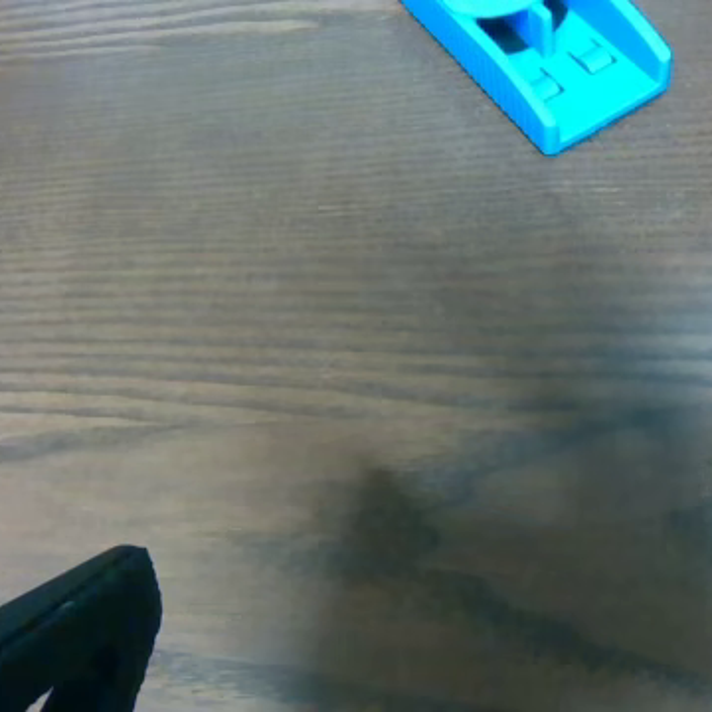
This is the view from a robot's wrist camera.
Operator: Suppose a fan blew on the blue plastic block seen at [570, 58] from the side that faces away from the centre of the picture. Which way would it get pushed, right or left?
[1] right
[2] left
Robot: 2
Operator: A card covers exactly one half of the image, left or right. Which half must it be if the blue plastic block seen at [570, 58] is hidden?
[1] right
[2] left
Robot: 1
